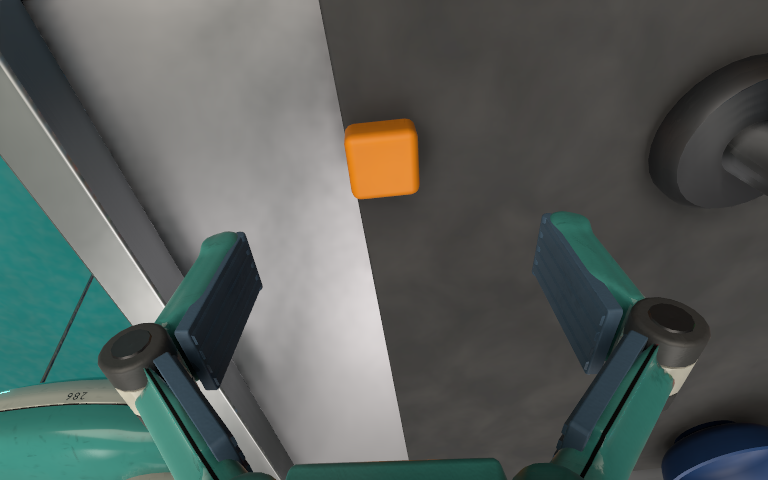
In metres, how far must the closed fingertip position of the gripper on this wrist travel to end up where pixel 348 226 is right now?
0.08

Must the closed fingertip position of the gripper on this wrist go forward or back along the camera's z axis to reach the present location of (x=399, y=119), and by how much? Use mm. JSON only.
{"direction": "forward", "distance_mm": 29}

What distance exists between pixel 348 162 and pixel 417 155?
0.03 metres

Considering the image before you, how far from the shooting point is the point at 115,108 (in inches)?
6.56

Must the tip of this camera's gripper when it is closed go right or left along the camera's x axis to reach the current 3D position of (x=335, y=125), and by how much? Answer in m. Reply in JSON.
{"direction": "left", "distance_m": 0.025}

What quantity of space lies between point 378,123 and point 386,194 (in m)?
0.03

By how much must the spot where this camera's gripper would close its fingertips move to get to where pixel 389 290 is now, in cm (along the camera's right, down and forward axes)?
(0.0, 2.6, 9.4)

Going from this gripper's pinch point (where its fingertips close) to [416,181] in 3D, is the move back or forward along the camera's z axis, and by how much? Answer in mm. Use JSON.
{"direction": "forward", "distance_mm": 32}

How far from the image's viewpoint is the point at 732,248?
0.23 metres

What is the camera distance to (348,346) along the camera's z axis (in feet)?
0.88

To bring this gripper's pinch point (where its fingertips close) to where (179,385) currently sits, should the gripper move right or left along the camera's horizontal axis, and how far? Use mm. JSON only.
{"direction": "left", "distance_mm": 46}

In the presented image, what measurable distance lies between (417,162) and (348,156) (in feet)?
0.09

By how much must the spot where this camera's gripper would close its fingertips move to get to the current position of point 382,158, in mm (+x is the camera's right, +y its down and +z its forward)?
(-4, -37, 24)

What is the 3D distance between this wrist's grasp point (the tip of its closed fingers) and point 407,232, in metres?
0.07

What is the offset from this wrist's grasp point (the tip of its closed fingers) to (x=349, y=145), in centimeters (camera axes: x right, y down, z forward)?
(-1.7, -4.1, 2.1)

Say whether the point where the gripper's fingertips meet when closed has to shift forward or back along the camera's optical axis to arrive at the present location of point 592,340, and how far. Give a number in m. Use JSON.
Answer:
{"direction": "back", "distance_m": 0.037}

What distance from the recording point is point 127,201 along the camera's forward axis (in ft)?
0.60

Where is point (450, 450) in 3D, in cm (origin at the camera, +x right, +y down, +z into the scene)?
(5.9, 18.8, 35.3)

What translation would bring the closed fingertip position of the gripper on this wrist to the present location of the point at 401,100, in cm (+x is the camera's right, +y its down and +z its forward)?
(0.4, -6.2, 2.8)

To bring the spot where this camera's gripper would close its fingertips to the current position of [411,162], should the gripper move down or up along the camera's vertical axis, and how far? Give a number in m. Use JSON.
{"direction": "up", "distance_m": 0.035}
